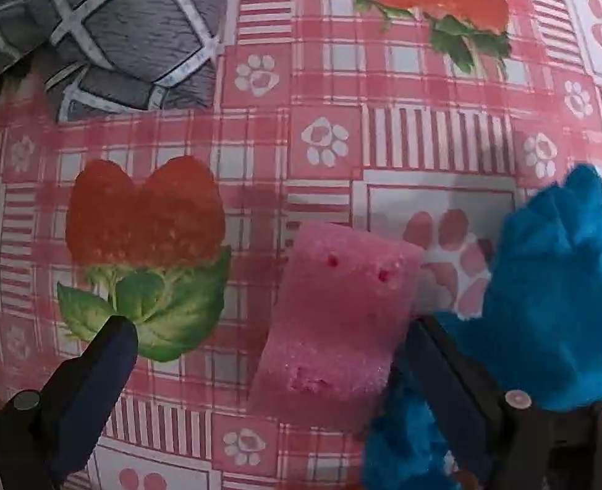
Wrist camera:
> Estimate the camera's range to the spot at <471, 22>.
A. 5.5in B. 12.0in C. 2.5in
A
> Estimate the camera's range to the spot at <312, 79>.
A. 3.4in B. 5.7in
B
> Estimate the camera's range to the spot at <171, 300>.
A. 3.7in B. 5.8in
B
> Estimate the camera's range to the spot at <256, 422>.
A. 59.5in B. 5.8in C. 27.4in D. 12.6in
B
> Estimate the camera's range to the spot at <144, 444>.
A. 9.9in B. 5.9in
B
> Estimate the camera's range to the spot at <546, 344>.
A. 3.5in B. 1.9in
A
